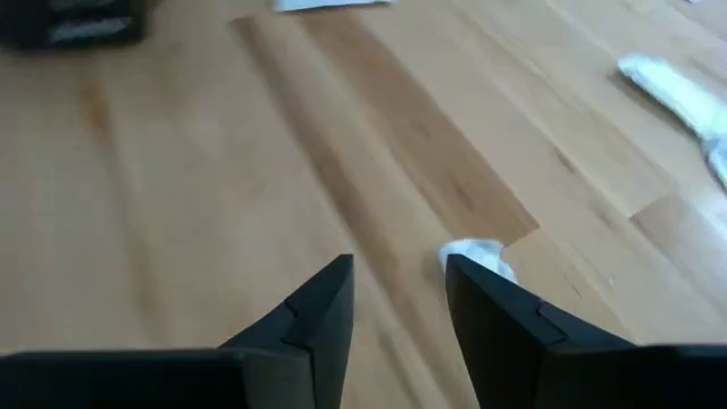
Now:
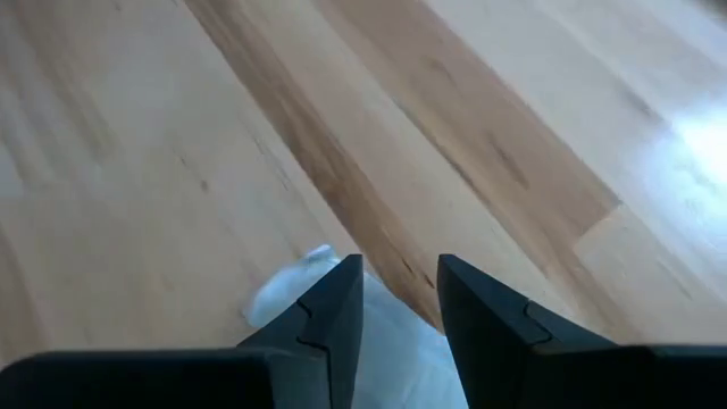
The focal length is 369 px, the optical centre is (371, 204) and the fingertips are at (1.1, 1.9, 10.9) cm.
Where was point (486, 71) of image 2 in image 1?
[454, 132]
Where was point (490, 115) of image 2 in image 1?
[453, 162]
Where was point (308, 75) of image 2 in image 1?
[333, 129]
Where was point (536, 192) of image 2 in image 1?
[479, 215]
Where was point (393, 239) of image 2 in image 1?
[381, 242]
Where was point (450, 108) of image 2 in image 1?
[426, 157]
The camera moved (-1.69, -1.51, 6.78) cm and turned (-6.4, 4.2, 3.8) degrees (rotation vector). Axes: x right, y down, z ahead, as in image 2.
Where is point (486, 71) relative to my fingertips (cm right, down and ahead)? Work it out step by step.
Same point in image 1: (454, 132)
Lens distortion: small
Corrected for the turn = (454, 132) rotated by (6.4, -4.2, -3.8) degrees = (422, 85)
Disparity in x = 422 - 486 = -64 px
Pixels from centre = 422 - 371 = 51 px
Depth = (focal length * move right - pixels from centre * move ahead) / disparity = (369 * (-1.69) - 51 * 6.78) / (-64) = (-623.61 - 345.78) / (-64) = -969.39 / (-64) = 15.1 cm
Right of the camera = (x - centre x) * depth / focal length = (486 - 371) * 15.1 / 369 = 4.7 cm
Down from the camera = (y - centre y) * depth / focal length = (71 - 204) * 15.1 / 369 = -5.4 cm
From the fingertips = (right, down, depth) - fingertips = (4.7, -5.4, 15.1) - (1.1, 1.9, 10.9) = (3.6, -7.3, 4.2) cm
Would closing now pinch that exact spot? no
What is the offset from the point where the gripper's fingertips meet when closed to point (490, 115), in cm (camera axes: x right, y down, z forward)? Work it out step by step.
Same point in image 1: (453, 162)
Lens distortion: small
Corrected for the turn = (453, 162) rotated by (6.4, -4.2, -3.8) degrees = (422, 116)
Disparity in x = 422 - 490 = -68 px
Pixels from centre = 422 - 371 = 51 px
Depth = (focal length * move right - pixels from centre * move ahead) / disparity = (369 * (-1.69) - 51 * 6.78) / (-68) = (-623.61 - 345.78) / (-68) = -969.39 / (-68) = 14.3 cm
Right of the camera = (x - centre x) * depth / focal length = (490 - 371) * 14.3 / 369 = 4.6 cm
Down from the camera = (y - centre y) * depth / focal length = (115 - 204) * 14.3 / 369 = -3.4 cm
From the fingertips = (right, down, depth) - fingertips = (4.6, -3.4, 14.3) - (1.1, 1.9, 10.9) = (3.5, -5.3, 3.4) cm
Would closing now pinch that exact spot? no
